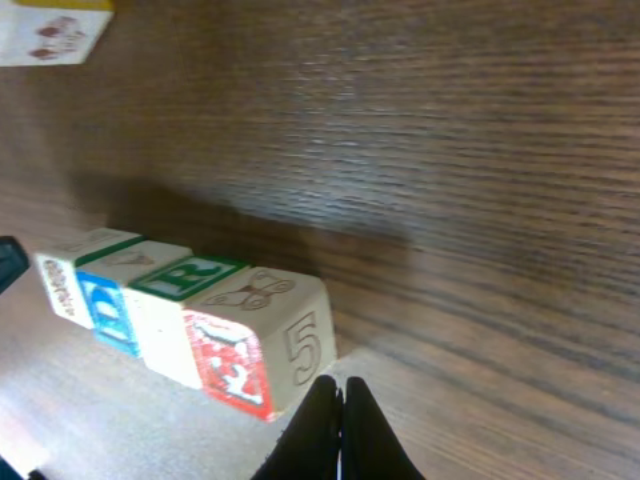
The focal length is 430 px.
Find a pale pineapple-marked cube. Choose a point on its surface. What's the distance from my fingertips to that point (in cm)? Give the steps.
Where the fingertips would meet: at (336, 397), depth ≈ 9.5 cm
Pale pineapple-marked cube: at (106, 274), depth ≈ 14.3 cm
Forward = object depth - fingertip depth = 14.3 - 9.5 = 4.8 cm
Right of the fingertips ≈ -7.7 cm
Down from the fingertips ≈ -2.3 cm
Straight-line distance = √(forward² + right² + down²) = √(4.8² + (-7.7)² + (-2.3)²) = 9.4 cm
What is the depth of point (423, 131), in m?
0.097
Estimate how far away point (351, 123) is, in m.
0.106
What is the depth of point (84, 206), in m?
0.197
